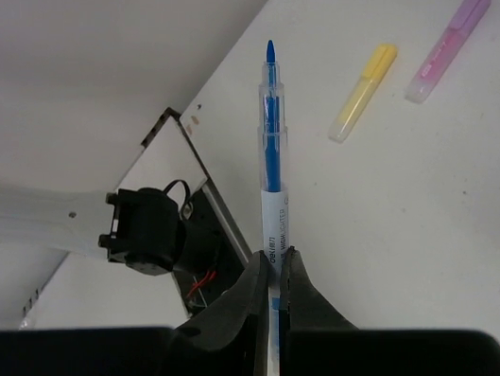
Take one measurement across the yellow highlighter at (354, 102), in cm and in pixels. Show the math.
Physical span ~ 12.0 cm
Endpoints: (332, 139), (391, 44)
Apparent span = sqrt((391 - 332)**2 + (139 - 44)**2) = 112 px
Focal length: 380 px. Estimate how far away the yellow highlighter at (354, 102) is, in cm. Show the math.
Depth = focal length * physical span / apparent span = 380 * 12.0 / 112 = 40.7 cm
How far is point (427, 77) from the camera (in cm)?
36.7
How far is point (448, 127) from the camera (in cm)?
35.2
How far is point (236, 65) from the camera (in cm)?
59.6
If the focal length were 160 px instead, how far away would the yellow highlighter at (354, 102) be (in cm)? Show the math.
Depth = focal length * physical span / apparent span = 160 * 12.0 / 112 = 17.1 cm
